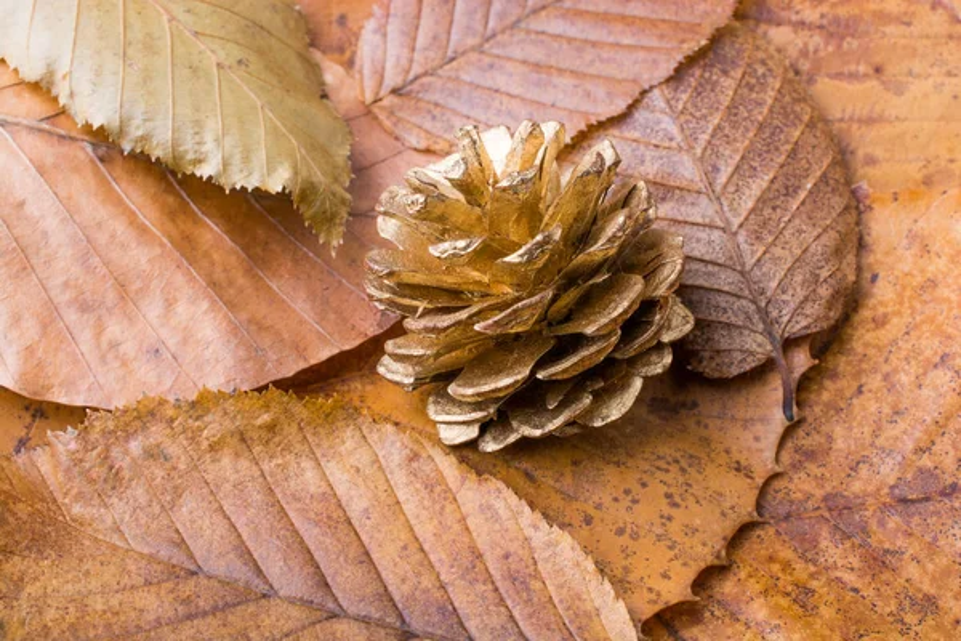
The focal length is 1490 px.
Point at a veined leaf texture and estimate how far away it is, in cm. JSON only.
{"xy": [745, 202], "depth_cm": 20.7}
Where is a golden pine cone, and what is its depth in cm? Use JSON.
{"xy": [524, 289], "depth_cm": 19.1}
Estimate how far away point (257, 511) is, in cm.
19.0
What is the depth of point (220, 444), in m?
0.19
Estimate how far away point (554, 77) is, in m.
0.22
